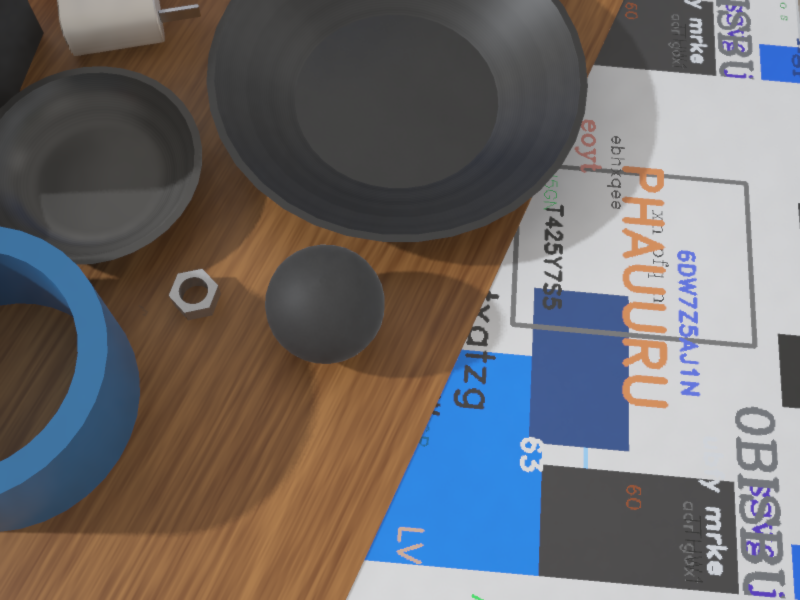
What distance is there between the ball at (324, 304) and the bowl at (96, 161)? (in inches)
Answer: Around 5.0 inches
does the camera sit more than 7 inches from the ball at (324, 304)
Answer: Yes
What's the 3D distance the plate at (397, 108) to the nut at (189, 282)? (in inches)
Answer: Around 4.4 inches
